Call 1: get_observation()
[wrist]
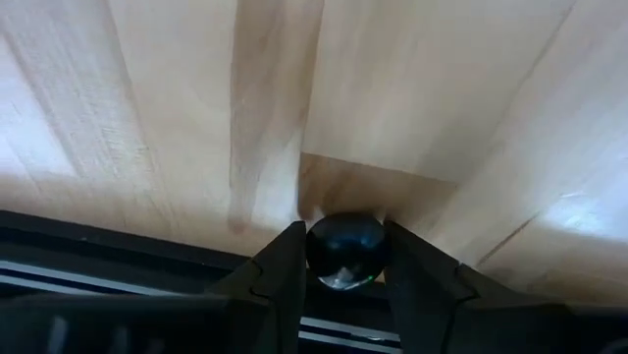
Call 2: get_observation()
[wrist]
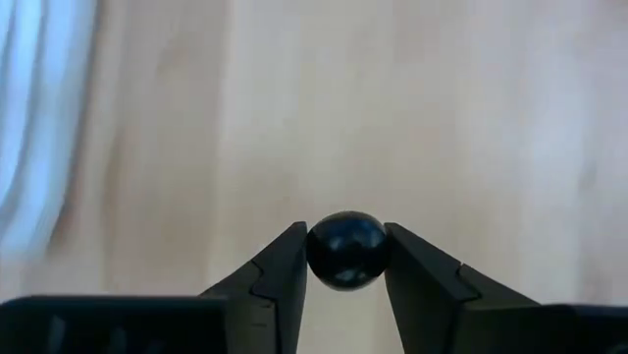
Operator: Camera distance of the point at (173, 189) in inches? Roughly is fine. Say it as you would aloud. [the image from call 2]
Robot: six inches
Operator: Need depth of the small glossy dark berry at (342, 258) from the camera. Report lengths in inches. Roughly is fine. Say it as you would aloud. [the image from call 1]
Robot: three inches
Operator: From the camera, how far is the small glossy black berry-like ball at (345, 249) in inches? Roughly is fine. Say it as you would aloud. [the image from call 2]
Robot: three inches
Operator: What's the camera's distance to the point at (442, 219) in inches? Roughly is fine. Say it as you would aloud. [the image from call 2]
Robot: seven inches
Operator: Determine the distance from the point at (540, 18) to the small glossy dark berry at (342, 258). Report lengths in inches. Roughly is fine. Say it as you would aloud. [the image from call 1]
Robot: three inches
